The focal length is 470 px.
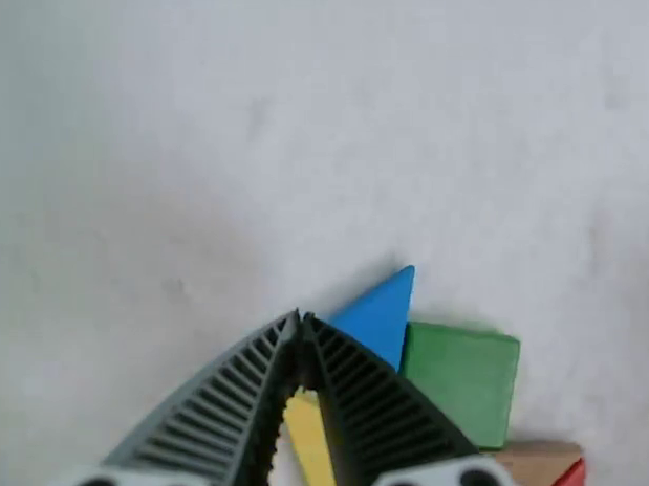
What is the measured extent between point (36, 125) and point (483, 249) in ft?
0.458

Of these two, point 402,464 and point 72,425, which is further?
point 72,425

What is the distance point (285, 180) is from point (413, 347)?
0.206ft

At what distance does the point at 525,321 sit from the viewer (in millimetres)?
146

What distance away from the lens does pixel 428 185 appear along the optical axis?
145mm

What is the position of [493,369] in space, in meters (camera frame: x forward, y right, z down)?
(0.140, 0.050, 0.037)

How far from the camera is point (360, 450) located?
84 mm

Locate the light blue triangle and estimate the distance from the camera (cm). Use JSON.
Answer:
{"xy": [380, 311], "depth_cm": 13.8}

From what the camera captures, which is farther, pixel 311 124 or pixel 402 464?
pixel 311 124

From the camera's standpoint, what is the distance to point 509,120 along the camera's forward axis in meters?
0.145

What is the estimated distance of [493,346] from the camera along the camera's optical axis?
0.139 metres

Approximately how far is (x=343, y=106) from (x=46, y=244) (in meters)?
0.099

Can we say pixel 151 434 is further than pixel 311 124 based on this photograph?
No

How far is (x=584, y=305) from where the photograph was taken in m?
0.147

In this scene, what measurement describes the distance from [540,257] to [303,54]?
9.5cm

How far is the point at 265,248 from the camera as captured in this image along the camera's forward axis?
0.145m

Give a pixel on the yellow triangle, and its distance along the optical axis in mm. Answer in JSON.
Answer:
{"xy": [307, 443], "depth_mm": 141}

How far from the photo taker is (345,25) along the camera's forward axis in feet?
0.470

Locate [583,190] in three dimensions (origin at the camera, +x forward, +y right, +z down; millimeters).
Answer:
(146, 80, -16)

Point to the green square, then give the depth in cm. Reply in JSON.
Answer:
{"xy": [460, 375], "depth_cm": 14.0}
